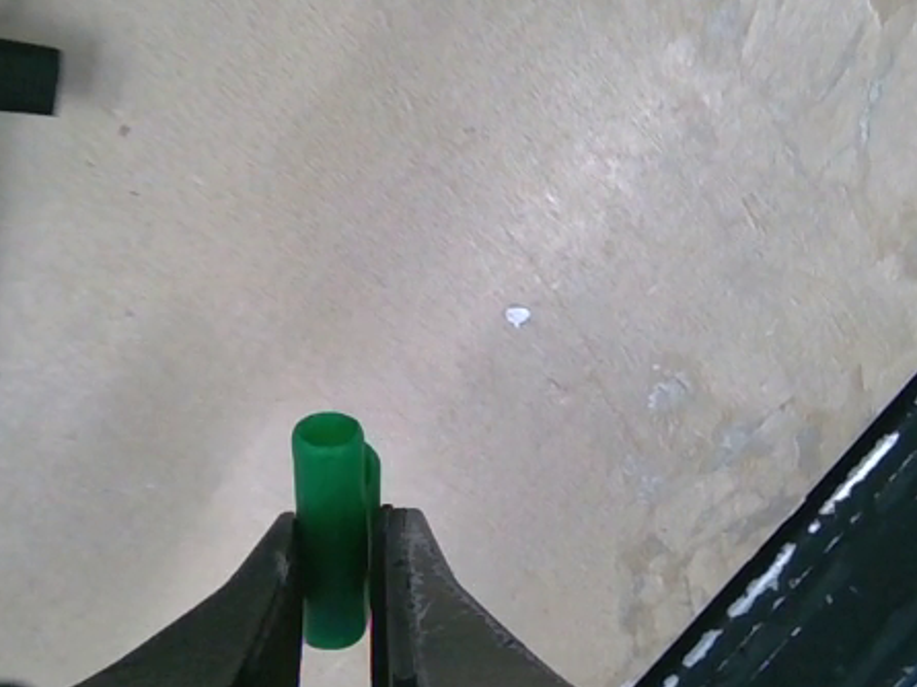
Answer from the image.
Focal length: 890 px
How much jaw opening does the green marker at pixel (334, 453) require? 1.1 cm
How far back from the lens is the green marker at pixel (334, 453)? 13.0 cm
